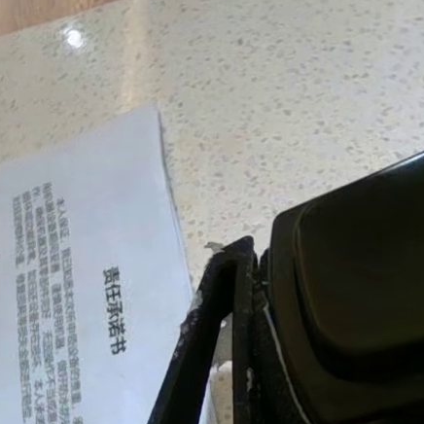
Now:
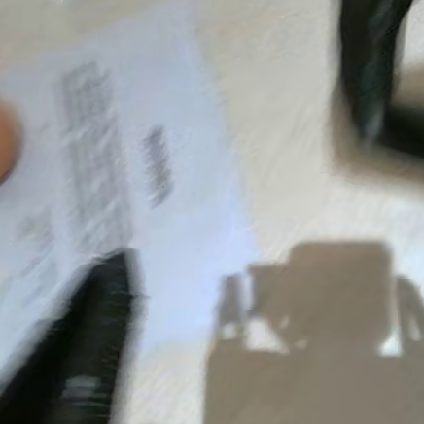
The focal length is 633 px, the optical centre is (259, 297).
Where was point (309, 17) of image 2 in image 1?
[290, 142]
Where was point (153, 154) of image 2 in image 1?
[109, 294]
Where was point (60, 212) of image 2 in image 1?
[4, 357]
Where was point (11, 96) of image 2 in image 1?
out of view
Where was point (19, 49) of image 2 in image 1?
out of view
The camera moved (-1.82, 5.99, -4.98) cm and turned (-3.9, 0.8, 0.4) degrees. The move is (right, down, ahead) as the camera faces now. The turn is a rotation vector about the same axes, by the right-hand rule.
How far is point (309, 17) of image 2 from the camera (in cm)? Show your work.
In image 1: (290, 142)
Lens distortion: small
Without the rotation = (290, 142) rotated by (3.9, -0.8, -0.4) degrees = (280, 95)
Parallax in y = 95 − 17 = 78 px
Pixels from centre = 95 − 297 = -202 px
Depth = (focal length × move down − pixels from centre × move ahead) ÷ parallax = (633 × 5.99 − (-202) × (-4.98)) ÷ 78 = (3791.67 − 1005.96) ÷ 78 = 2785.71 ÷ 78 = 35.7 cm
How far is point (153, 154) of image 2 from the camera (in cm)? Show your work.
In image 1: (109, 294)
Lens distortion: small
Without the rotation = (109, 294) rotated by (3.9, -0.8, -0.4) degrees = (99, 252)
Parallax in y = 252 − 154 = 98 px
Pixels from centre = 252 − 297 = -45 px
Depth = (focal length × move down − pixels from centre × move ahead) ÷ parallax = (633 × 5.99 − (-45) × (-4.98)) ÷ 98 = (3791.67 − 224.1) ÷ 98 = 3567.57 ÷ 98 = 36.4 cm
